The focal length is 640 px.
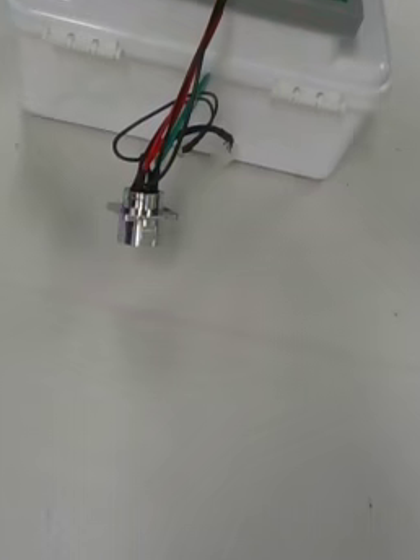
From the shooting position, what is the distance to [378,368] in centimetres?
40.2

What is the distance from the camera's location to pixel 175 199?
43.9 centimetres

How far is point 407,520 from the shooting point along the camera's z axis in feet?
1.17

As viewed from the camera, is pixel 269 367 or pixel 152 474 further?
pixel 269 367

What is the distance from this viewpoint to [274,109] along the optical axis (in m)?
0.41

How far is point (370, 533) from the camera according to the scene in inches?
13.78

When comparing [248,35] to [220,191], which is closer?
[248,35]

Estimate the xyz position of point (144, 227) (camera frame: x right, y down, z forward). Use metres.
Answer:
(-0.035, -0.029, 0.344)

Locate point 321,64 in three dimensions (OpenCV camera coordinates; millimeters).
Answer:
(68, -131, 374)

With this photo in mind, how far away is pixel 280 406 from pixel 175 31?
228mm

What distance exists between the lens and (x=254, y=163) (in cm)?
46.1

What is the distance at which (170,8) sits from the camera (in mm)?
360

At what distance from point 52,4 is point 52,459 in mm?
258

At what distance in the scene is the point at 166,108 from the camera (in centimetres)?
41.9

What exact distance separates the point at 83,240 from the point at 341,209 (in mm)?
187

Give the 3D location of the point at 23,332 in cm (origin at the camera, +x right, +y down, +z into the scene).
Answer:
(-10.5, 2.9, 36.9)

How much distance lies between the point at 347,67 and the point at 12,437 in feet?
0.93

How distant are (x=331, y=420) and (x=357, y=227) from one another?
0.486 ft

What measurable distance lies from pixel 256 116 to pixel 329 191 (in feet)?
0.30

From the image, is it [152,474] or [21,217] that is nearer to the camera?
[152,474]

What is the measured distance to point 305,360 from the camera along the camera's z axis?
395 millimetres

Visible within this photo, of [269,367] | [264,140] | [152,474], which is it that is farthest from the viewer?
[264,140]

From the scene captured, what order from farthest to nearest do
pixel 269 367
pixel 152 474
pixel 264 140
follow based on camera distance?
pixel 264 140
pixel 269 367
pixel 152 474
